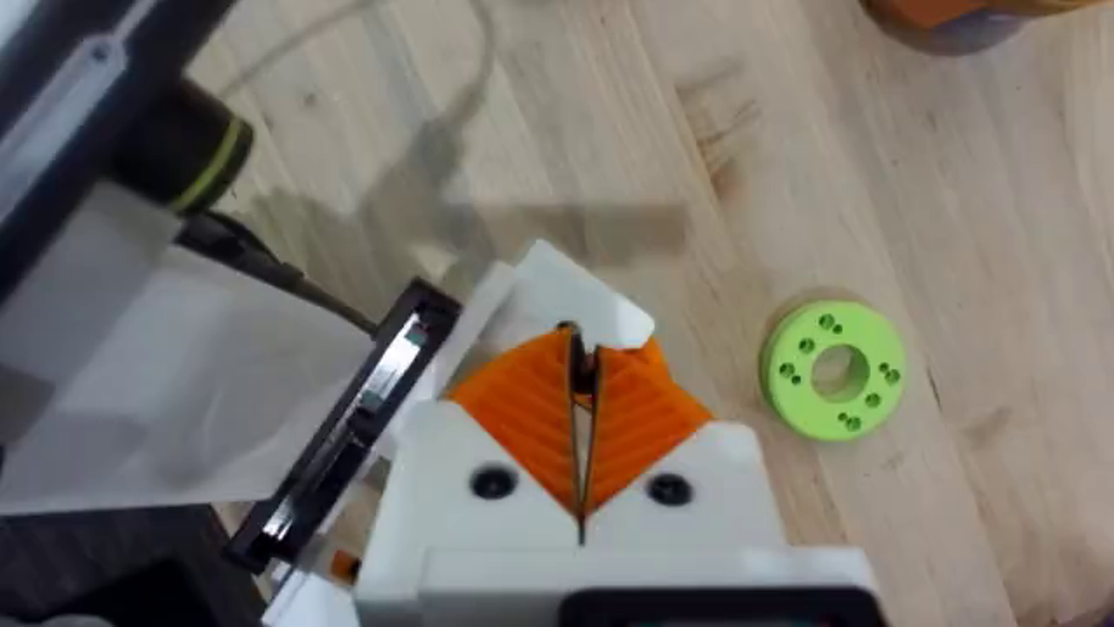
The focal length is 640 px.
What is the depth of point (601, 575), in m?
0.098
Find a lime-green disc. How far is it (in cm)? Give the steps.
Pixel: (838, 411)
Endpoints: (761, 370), (904, 370)
Apparent size = 904 - 761 = 143 px
Actual size ≈ 9.2 cm
Depth = focal length · actual size / apparent size = 640 · 9.2 / 143 = 41.2 cm
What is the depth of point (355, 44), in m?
0.365
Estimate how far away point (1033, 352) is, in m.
0.430
